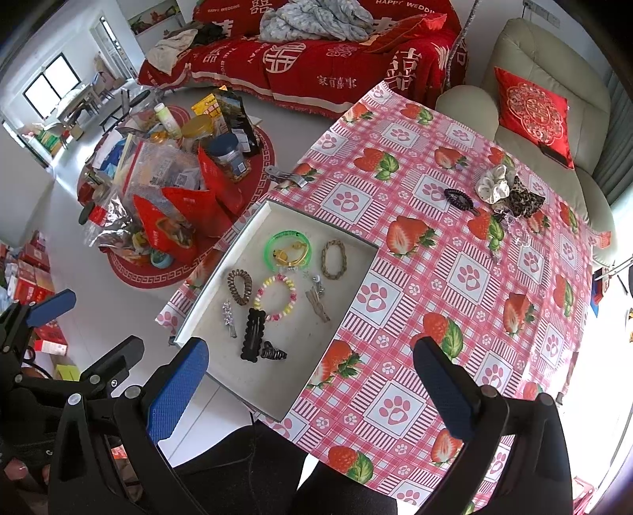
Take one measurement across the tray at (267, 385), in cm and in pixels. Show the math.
Actual span ≈ 21.3 cm
Opposite edges: (215, 269), (332, 338)
Apparent span = sqrt((332 - 215)^2 + (338 - 269)^2) = 136 px
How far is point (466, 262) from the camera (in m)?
0.36
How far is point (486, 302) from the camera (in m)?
0.33
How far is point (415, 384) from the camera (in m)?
0.31
